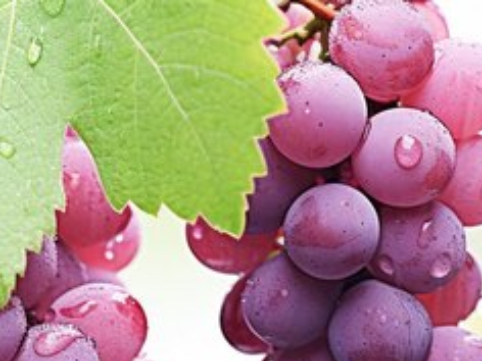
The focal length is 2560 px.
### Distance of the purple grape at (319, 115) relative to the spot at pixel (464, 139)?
0.047 m

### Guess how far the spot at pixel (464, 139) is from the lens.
0.541 m

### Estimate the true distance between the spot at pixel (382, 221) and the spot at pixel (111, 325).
0.061 m

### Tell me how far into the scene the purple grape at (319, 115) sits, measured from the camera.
0.508 m

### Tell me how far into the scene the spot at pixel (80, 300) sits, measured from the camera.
0.524 m

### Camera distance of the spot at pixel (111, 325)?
0.522 m

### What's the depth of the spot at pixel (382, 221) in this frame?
0.530 m

